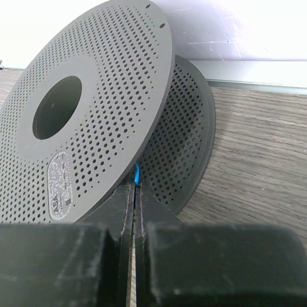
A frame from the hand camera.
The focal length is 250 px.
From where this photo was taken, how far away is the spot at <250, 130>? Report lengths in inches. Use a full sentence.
The spot at <250, 130> has a depth from the camera of 6.4 inches.
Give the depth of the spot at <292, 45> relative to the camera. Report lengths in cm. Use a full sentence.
The depth of the spot at <292, 45> is 17.4 centimeters.
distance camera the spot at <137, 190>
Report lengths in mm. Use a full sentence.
From the viewpoint of this photo, the spot at <137, 190> is 119 millimeters away.
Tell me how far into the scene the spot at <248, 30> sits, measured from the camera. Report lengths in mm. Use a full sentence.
In camera coordinates, the spot at <248, 30> has a depth of 181 millimeters.
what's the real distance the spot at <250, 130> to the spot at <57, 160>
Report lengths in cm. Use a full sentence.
Taking depth into account, the spot at <250, 130> and the spot at <57, 160> are 12.4 centimeters apart.
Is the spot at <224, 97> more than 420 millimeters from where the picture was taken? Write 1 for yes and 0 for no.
0
